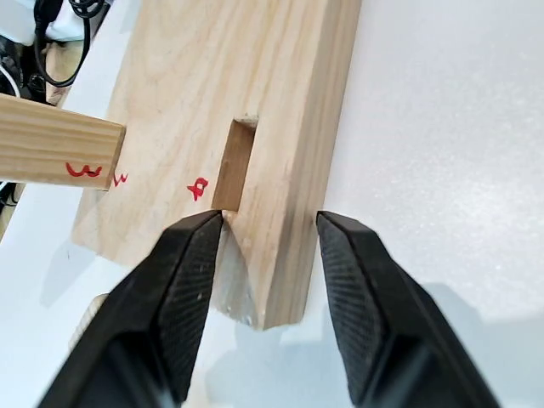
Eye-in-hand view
In the comparison between the spot at pixel 511,83 and the spot at pixel 264,25, the closer to the camera is the spot at pixel 511,83.
In the comparison between the spot at pixel 120,105 and the spot at pixel 263,226, the closer to the camera is the spot at pixel 263,226.
In the comparison between the spot at pixel 265,85 and the spot at pixel 338,312, the closer to the camera is the spot at pixel 338,312.
